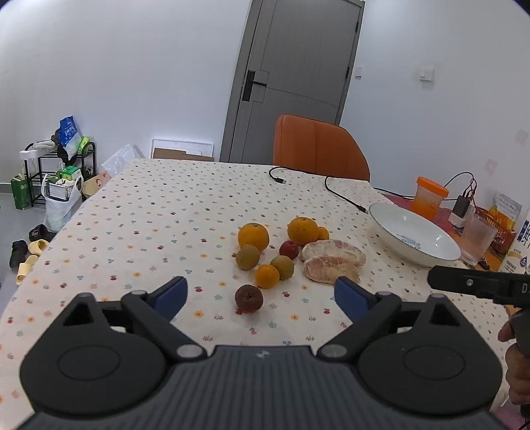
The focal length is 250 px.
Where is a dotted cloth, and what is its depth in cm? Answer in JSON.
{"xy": [159, 212], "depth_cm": 35.0}
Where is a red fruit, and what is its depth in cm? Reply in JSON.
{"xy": [289, 249], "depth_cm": 30.7}
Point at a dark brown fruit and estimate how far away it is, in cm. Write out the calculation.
Position in the image: (248, 298)
Edges: (235, 300), (263, 297)
Span in the image = sqrt((263 - 235)^2 + (300 - 297)^2) = 28 px
True span: about 2.6 cm
Depth = focal length * true span / span in the image = 250 * 2.6 / 28 = 23.2 cm
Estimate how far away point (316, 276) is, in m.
0.280
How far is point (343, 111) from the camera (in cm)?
181.9
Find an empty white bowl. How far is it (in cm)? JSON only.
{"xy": [414, 235], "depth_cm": 45.4}
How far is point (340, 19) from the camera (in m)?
1.425
